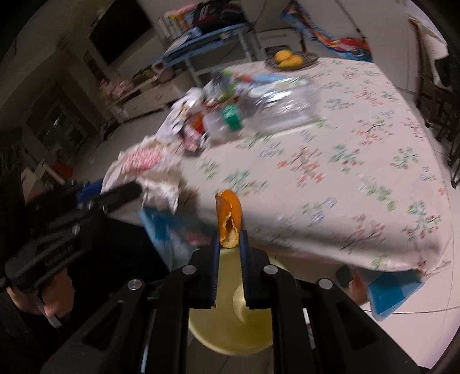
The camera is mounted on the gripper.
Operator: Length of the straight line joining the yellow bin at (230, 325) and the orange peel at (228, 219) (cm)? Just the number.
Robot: 39.0
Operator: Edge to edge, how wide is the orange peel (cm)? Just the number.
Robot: 2.0
